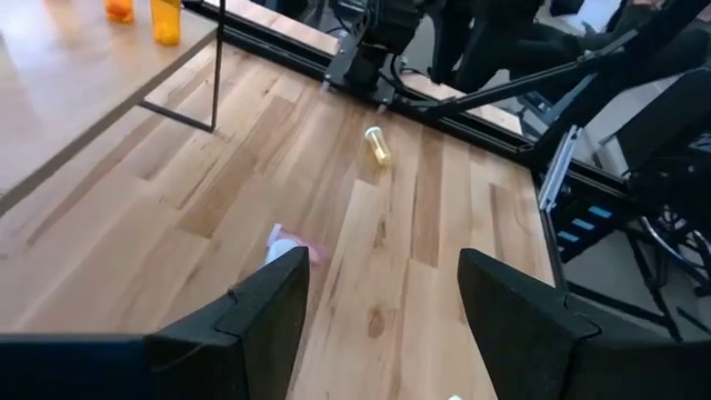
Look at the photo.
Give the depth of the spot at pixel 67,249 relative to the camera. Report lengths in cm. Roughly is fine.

33

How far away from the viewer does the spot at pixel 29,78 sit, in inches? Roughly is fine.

10

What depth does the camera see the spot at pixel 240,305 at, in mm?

69

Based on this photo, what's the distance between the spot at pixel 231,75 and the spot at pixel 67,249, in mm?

354

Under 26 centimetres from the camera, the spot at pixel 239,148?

no

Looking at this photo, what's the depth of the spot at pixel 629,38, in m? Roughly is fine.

0.50

